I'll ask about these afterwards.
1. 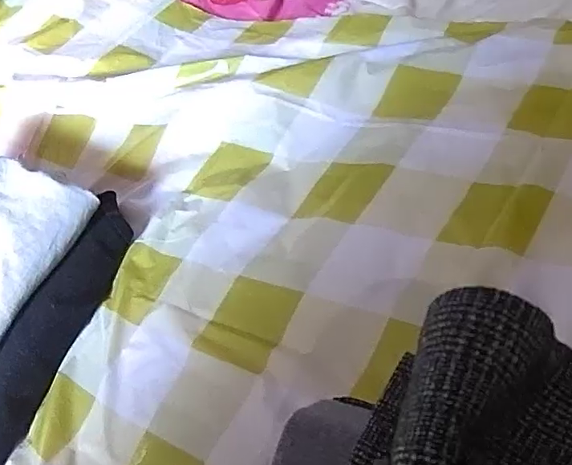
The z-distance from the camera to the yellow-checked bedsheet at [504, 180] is 14.3 inches.
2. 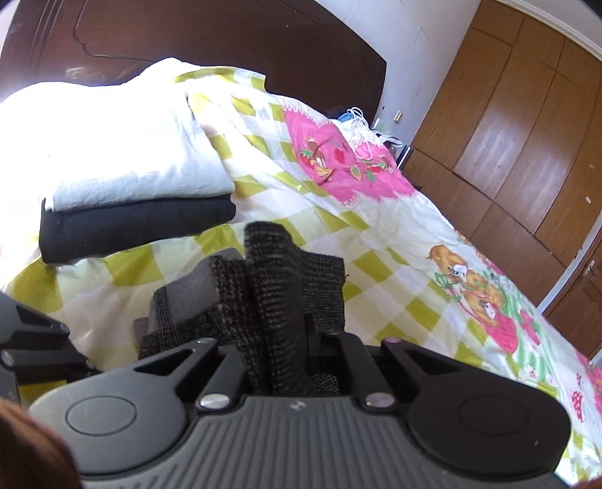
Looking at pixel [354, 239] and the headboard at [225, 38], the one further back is the headboard at [225, 38].
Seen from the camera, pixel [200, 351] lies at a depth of 3.1 inches.
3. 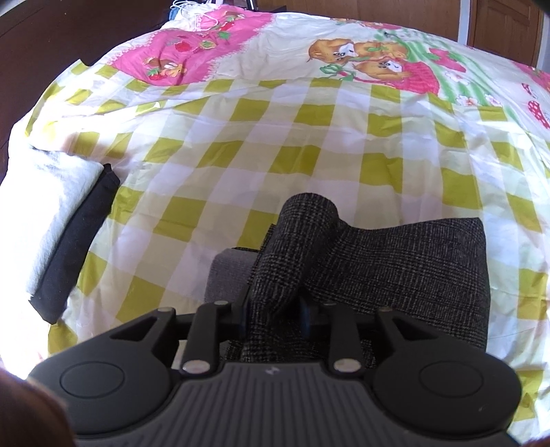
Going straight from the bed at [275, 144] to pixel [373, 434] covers 13.9 inches.
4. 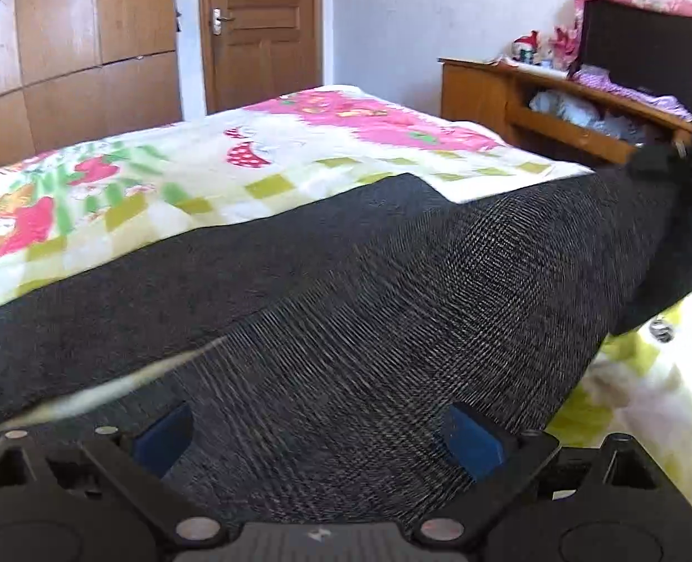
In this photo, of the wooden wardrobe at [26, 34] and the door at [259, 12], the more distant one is the door.
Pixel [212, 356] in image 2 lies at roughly 3.2 inches from the camera.
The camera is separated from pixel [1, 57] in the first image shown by 24.5 inches.
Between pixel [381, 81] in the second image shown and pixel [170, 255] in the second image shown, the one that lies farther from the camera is pixel [381, 81] in the second image shown.
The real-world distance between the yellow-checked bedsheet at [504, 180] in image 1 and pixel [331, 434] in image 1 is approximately 8.3 inches.
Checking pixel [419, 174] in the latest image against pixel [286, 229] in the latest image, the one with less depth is pixel [286, 229] in the latest image.
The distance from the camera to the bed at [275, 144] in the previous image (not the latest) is 13.7 inches.
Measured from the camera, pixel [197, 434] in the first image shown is 12.8 inches away.
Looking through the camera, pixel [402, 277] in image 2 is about 18.7 inches away.
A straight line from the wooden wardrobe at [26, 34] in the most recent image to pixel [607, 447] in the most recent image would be 97.1 inches long.
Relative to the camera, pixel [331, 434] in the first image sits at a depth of 9.3 inches.
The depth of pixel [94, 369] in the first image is 15.8 inches.
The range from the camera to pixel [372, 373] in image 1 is 12.0 inches.
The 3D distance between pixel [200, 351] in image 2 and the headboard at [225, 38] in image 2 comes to 34.5 inches.
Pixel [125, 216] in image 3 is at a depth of 12.8 inches.
